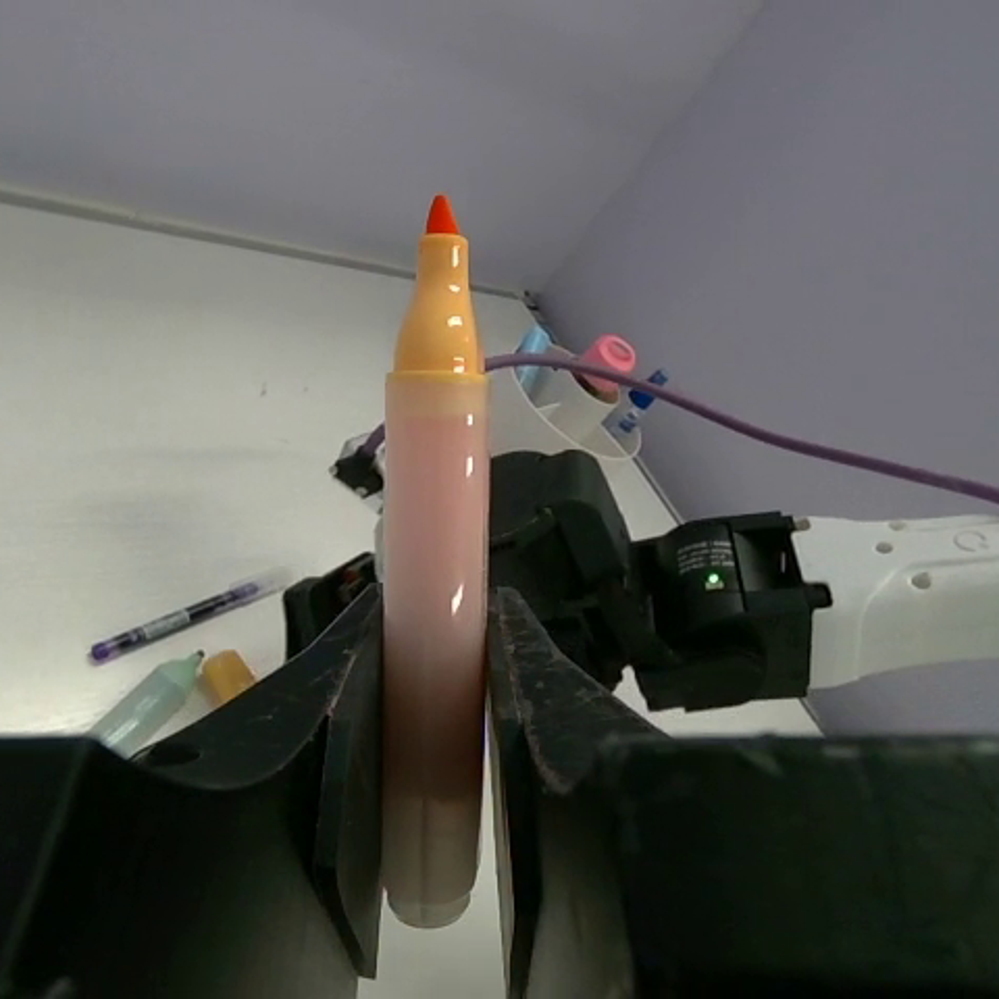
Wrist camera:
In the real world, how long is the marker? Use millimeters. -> 106 millimeters
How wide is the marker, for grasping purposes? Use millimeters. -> 15 millimeters
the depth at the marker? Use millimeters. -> 112 millimeters
